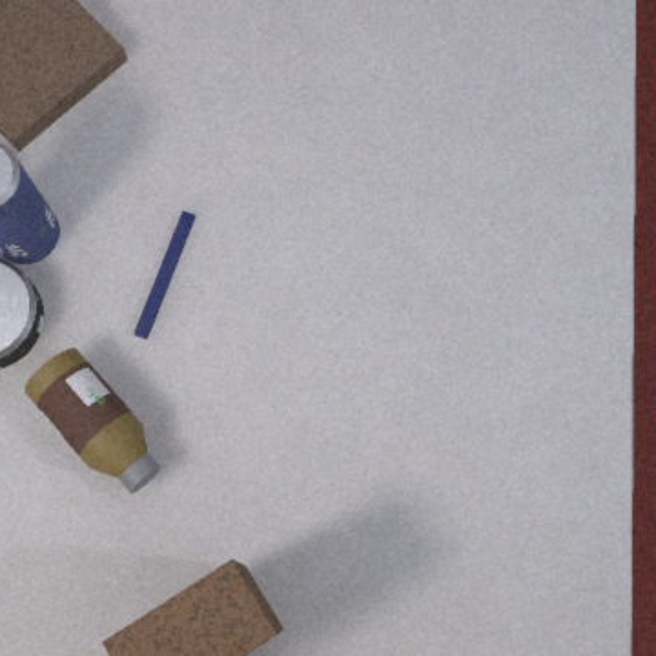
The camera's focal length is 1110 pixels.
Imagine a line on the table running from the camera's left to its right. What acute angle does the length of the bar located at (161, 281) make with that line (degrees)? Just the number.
71
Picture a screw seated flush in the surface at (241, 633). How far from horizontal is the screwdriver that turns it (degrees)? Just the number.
90
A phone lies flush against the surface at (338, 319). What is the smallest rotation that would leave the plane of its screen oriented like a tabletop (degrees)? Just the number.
0
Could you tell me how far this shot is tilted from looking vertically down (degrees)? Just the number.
14
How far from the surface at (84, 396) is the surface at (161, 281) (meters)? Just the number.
0.119
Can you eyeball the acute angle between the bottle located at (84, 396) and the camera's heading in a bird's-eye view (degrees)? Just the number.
46
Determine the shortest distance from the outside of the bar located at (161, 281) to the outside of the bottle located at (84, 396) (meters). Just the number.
0.043
